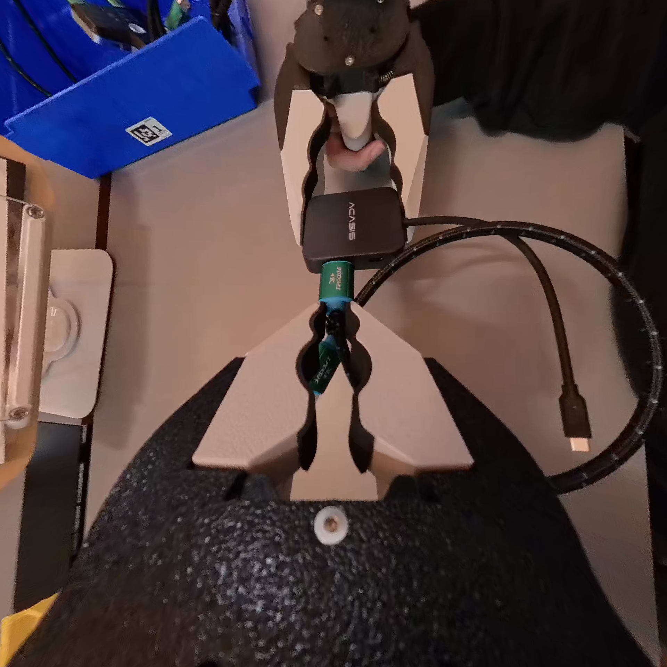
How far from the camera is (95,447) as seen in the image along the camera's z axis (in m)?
0.361

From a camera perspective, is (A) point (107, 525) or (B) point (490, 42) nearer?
(A) point (107, 525)

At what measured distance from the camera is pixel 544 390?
244mm

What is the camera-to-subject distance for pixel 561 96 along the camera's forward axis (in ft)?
0.753

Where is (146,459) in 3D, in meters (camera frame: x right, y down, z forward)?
(-0.043, 0.029, 0.064)

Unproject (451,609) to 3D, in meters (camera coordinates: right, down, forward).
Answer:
(0.017, 0.040, 0.041)

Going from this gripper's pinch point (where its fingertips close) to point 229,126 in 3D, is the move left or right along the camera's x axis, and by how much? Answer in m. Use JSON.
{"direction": "left", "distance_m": 0.129}

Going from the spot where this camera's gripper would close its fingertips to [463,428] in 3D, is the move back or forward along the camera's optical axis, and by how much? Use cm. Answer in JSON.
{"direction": "back", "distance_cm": 8.0}

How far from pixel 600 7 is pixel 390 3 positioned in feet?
0.507

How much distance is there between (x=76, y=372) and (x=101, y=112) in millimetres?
313

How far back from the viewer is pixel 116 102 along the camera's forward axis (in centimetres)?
29.3

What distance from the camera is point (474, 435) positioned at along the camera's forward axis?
0.231ft

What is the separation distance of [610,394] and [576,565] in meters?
0.262

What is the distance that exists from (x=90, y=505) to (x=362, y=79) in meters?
0.535

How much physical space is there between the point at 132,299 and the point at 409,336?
353 millimetres

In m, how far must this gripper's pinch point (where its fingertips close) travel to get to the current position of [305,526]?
0.114

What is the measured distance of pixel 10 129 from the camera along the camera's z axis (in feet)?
0.971

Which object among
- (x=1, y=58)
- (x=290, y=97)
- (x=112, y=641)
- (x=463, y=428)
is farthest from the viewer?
(x=1, y=58)

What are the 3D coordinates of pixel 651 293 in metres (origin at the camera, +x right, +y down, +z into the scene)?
(0.227, -0.029, 0.199)

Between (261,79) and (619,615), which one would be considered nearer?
(619,615)

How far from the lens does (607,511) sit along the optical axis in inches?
8.91

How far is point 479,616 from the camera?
0.133 ft

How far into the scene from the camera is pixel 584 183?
0.815 ft

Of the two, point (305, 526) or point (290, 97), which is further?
point (290, 97)

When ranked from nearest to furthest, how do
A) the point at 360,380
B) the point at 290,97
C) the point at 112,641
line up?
1. the point at 112,641
2. the point at 360,380
3. the point at 290,97

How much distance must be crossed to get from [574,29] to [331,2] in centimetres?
17.9

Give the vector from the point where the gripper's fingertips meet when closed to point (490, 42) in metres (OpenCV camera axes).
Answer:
(0.122, -0.212, 0.066)
